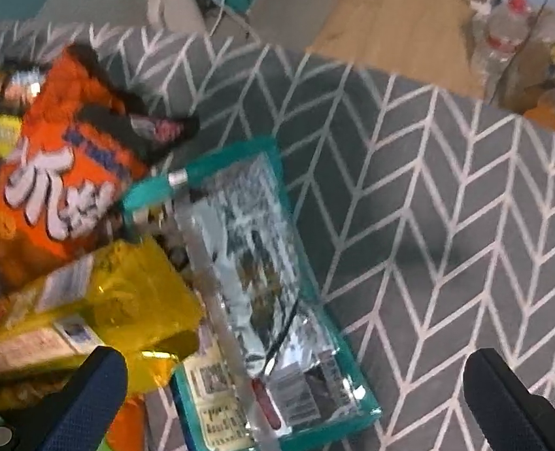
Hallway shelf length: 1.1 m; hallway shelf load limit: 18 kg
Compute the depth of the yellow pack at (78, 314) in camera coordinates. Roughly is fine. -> 5 inches from the camera.
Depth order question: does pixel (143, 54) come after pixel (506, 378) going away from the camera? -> yes
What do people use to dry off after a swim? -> A towel
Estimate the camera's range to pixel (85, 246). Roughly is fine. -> 7 inches or so.
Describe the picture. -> Several shiny packages, including orange, yellow and green-edged clear ones, lie on a patterned cloth between two dark gripper fingers.
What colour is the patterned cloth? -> Grey with white lines
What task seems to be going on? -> A gripper seems to be picking up or sorting packaged snacks on a table.
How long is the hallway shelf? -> 1.1 m
